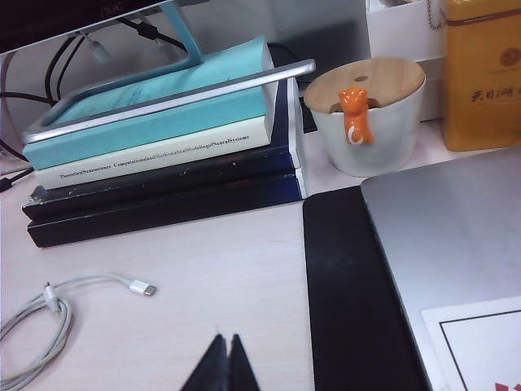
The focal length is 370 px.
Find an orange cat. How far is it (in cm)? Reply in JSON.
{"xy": [363, 112], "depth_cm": 28.9}
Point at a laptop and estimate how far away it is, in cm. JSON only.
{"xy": [455, 237], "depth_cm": 23.5}
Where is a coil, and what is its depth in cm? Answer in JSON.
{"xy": [37, 326], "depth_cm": 30.2}
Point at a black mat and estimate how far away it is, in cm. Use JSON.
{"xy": [350, 300], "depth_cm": 24.0}
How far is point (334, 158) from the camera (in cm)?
35.5
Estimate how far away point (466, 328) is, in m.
0.187
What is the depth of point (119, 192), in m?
0.366
